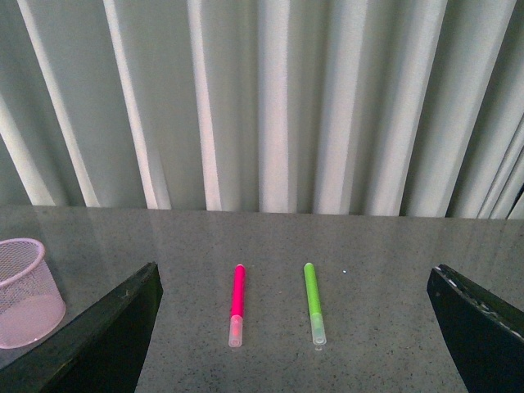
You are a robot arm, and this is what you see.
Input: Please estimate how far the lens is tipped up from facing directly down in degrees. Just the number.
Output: 63
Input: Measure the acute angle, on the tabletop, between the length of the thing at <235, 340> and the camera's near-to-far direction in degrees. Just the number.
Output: 0
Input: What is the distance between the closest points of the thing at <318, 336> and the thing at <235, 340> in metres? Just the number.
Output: 0.085
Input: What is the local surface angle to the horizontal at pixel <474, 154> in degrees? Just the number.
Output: 84
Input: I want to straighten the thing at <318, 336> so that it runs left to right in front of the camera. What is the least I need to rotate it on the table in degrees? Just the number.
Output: 89
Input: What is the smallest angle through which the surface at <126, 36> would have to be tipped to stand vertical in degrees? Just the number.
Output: 3
